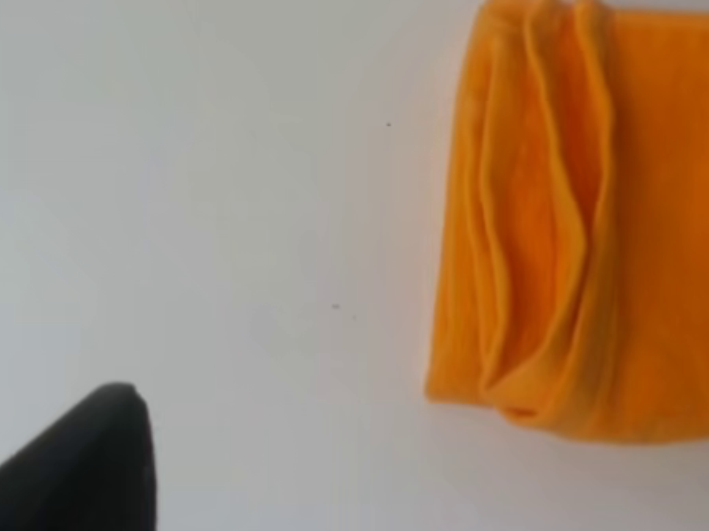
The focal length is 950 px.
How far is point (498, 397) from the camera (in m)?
0.35
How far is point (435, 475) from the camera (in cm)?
39.3
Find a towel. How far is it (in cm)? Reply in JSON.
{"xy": [662, 230], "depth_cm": 37.3}
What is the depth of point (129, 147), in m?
0.39
